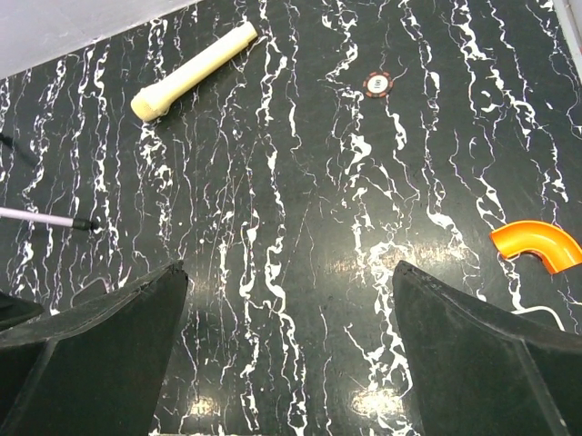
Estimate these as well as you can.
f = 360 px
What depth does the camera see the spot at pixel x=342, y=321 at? About 43.2 centimeters.
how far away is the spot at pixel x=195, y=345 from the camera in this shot The depth is 48.7 centimeters.
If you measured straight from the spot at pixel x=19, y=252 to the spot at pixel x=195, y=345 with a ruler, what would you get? Close to 41.0 centimeters.
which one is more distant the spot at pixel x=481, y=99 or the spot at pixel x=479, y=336 The spot at pixel x=481, y=99 lies farther out.
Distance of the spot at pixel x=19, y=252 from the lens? It's 64.0 centimeters away.
